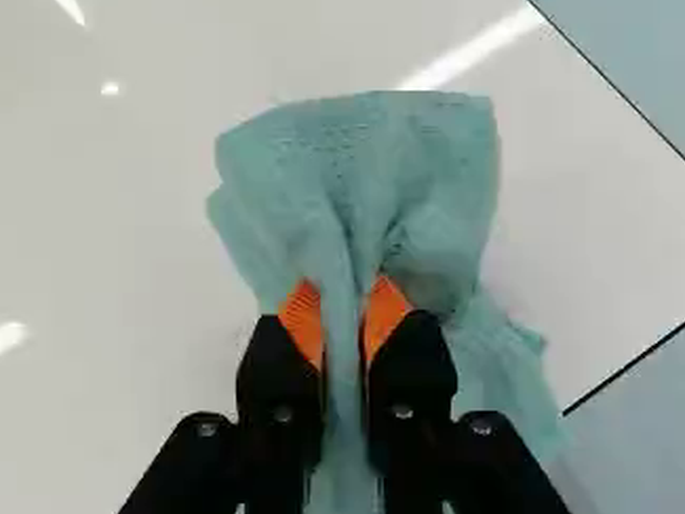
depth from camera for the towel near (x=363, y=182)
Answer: ~15.5 cm
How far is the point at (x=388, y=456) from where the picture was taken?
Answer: ~12.1 cm
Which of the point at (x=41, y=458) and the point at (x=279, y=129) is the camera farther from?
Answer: the point at (x=41, y=458)
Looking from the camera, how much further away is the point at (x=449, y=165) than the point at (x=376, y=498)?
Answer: ~2.5 cm
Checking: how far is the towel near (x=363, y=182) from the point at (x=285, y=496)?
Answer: ~8.8 cm
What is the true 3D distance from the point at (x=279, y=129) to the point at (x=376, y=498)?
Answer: ~11.0 cm
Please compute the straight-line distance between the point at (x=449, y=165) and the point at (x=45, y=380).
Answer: ~28.1 cm
